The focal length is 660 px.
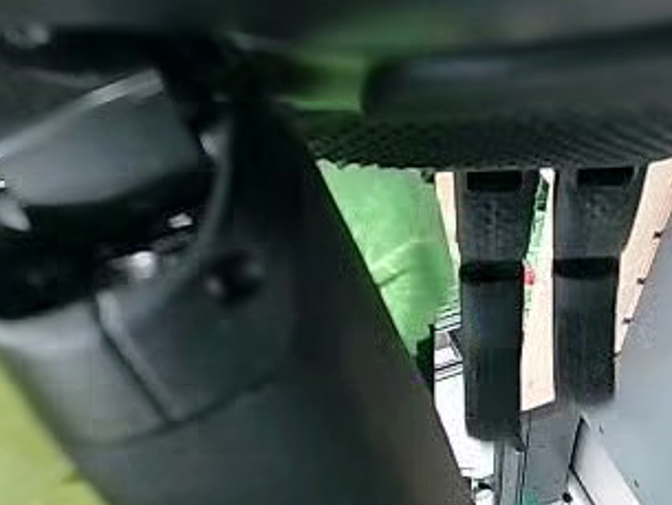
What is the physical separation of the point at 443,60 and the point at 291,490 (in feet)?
0.137

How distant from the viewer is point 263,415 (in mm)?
60

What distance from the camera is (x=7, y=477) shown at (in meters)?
0.079

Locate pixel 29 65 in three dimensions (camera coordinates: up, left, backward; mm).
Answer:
(14, 24, -59)

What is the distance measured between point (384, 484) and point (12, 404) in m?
0.044

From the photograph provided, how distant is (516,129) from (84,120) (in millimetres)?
46

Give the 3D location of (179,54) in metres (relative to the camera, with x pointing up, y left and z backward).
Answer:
(0.016, 0.013, -0.061)

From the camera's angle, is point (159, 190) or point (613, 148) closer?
point (159, 190)

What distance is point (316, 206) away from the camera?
0.212 ft

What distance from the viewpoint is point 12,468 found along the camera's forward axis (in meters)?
0.078

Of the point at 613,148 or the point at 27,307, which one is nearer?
the point at 27,307

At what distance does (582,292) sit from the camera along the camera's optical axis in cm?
14.8

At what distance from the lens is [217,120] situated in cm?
6.2

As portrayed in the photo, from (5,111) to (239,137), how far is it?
0.018m

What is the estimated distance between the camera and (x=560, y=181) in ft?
0.449

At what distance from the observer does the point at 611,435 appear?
2.669ft

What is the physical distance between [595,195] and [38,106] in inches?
4.21

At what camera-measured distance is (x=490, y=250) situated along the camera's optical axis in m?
0.153

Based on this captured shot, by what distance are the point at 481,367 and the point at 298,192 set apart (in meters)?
0.106

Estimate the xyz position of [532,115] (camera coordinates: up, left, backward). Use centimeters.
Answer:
(1.5, -2.1, -7.3)

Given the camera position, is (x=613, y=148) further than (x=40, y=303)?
Yes
